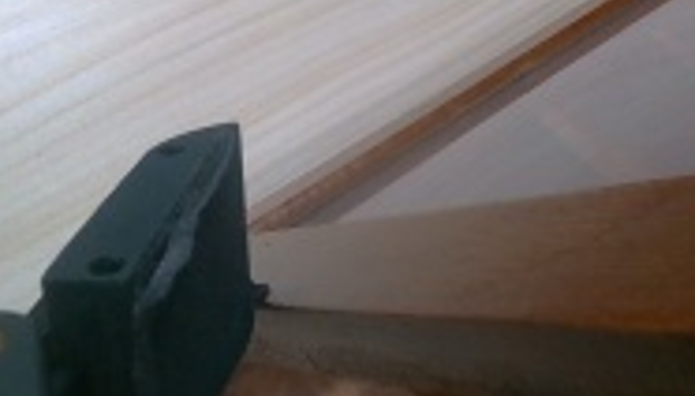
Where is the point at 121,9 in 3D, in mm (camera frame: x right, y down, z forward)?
(-83, -70, 300)

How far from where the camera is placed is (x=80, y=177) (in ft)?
0.84

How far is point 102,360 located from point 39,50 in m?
0.23

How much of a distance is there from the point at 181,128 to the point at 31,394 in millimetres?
209

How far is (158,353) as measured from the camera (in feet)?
0.27

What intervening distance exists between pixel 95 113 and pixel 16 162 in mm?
29

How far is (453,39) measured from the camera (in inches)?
12.63

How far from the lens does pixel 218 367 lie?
0.308ft

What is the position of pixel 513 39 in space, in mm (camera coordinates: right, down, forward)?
(69, -65, 327)

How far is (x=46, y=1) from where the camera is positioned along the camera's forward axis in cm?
29.5

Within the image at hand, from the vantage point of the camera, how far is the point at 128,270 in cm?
7.8

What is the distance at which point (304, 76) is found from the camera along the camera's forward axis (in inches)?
11.64

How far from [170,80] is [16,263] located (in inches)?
3.24

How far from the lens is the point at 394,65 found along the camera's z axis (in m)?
0.31

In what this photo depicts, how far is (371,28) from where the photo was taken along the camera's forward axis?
1.038 ft

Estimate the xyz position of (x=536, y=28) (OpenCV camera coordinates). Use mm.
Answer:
(80, -72, 334)
